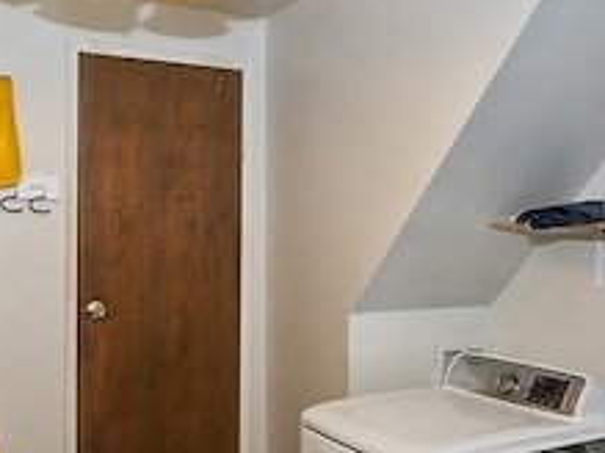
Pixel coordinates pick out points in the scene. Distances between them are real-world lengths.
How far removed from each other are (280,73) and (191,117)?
40 centimetres

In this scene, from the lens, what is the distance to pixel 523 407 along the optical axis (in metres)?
2.37

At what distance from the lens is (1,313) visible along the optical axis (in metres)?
3.13

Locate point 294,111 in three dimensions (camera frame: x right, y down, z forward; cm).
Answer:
(-3, -44, 337)

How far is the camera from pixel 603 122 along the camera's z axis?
2558 mm

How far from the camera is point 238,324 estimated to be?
11.6 feet

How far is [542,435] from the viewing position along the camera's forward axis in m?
2.07

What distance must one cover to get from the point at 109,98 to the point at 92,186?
0.35 m

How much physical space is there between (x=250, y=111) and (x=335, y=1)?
0.70 metres

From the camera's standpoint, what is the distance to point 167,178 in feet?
11.2

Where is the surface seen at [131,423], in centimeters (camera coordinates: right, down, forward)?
(-68, 79, 331)

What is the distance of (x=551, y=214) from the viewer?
2528 mm

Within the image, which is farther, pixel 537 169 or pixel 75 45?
pixel 75 45

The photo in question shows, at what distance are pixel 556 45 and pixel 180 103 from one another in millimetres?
1671

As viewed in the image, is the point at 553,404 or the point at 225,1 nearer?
the point at 553,404

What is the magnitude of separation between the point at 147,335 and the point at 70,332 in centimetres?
30

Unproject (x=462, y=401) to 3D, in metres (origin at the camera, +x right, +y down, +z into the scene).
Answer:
(0.49, 0.54, 2.50)

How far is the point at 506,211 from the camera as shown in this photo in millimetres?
2765

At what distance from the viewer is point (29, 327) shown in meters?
3.18

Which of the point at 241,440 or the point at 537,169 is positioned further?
the point at 241,440

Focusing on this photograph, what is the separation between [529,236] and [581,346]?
1.39 ft
